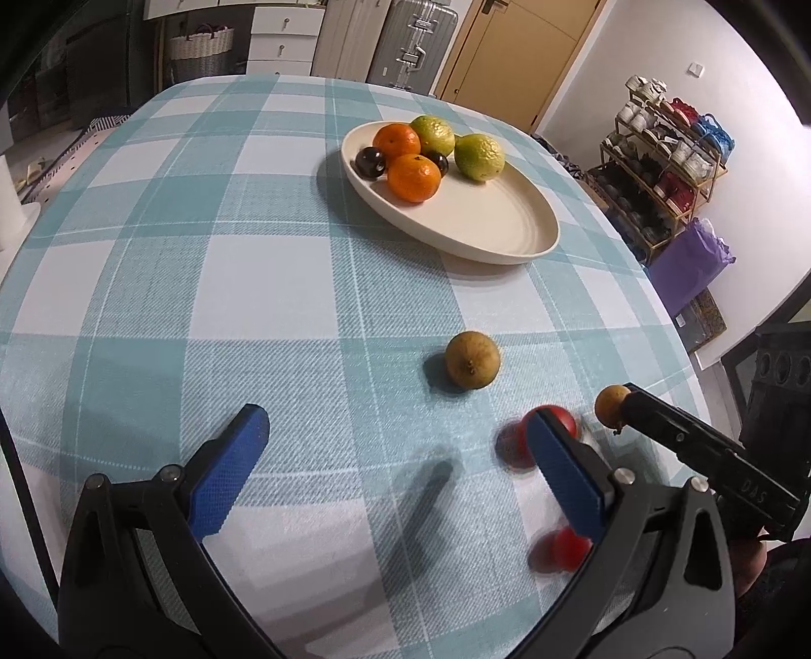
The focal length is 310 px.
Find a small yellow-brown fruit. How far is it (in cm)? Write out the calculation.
Position in the image: (471, 353)
Opposite edges: (468, 331), (477, 388)
Span in pixels = √((477 − 468)² + (388 − 331)²) = 58 px
Real span ≈ 3.1 cm
Depth = focal length × real span ÷ span in pixels = 310 × 3.1 ÷ 58 = 16.6 cm
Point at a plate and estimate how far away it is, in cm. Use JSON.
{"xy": [502, 220], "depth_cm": 29.0}
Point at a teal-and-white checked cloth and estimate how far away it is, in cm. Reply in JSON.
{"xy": [209, 266], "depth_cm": 17.0}
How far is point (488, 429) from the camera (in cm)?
16.6
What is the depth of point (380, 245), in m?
0.223
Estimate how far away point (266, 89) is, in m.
0.364
